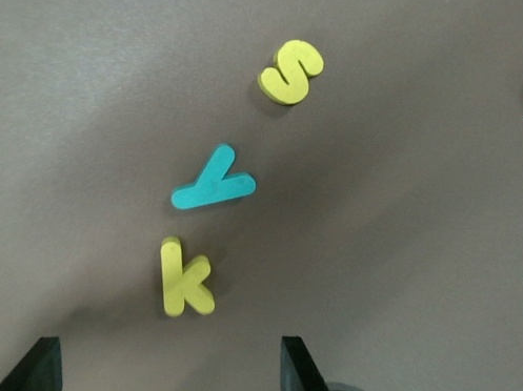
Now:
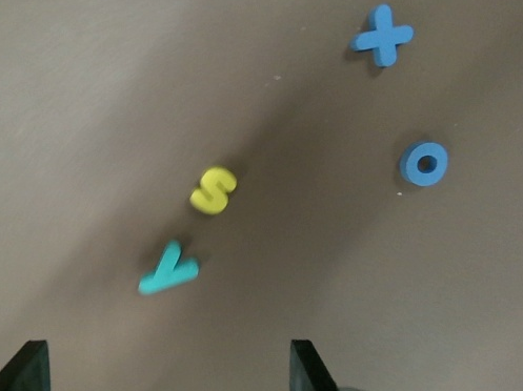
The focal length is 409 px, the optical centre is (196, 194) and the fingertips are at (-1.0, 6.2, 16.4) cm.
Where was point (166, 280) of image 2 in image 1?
[211, 192]
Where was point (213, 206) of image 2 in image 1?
[289, 92]
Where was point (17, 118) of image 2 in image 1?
out of view
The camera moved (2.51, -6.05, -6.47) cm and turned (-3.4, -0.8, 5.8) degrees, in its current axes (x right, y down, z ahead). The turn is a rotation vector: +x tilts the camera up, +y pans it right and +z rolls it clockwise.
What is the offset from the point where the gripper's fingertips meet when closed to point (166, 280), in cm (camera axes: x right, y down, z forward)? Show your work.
Same point in image 1: (211, 192)
Lens distortion: small
Without the rotation = (211, 192) rotated by (3.4, 0.8, -5.8) degrees = (215, 166)
Shift in y = 166 − 280 = -114 px
Pixels from centre = 166 − 194 = -28 px
Depth = (focal length × move down − pixels from centre × move ahead) / shift = (409 × (-6.05) − (-28) × (-6.47)) / (-114) = (-2474.45 − 181.16) / (-114) = -2655.61 / (-114) = 23.3 cm
Right of the camera = (x − centre x) × depth / focal length = (166 − 196) × 23.3 / 409 = -1.7 cm
Down from the camera = (y − centre y) × depth / focal length = (280 − 194) × 23.3 / 409 = 4.9 cm
From the fingertips = (right, down, depth) − fingertips = (-1.7, 4.9, 23.3) − (-1.0, 6.2, 16.4) = (-0.7, -1.3, 6.9) cm
Would closing now pinch that exact spot? no
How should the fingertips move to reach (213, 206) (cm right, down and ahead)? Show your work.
Same point in image 1: (289, 92)
Lens distortion: small
Without the rotation = (289, 92) rotated by (3.4, 0.8, -5.8) degrees = (284, 56)
Shift in y = 56 − 206 = -150 px
Pixels from centre = 56 − 194 = -138 px
Depth = (focal length × move down − pixels from centre × move ahead) / shift = (409 × (-6.05) − (-138) × (-6.47)) / (-150) = (-2474.45 − 892.86) / (-150) = -3367.31 / (-150) = 22.4 cm
Right of the camera = (x − centre x) × depth / focal length = (213 − 196) × 22.4 / 409 = 0.9 cm
Down from the camera = (y − centre y) × depth / focal length = (206 − 194) × 22.4 / 409 = 0.7 cm
From the fingertips = (right, down, depth) − fingertips = (0.9, 0.7, 22.4) − (-1.0, 6.2, 16.4) = (1.9, -5.5, 6.0) cm
Would closing now pinch that exact spot? no
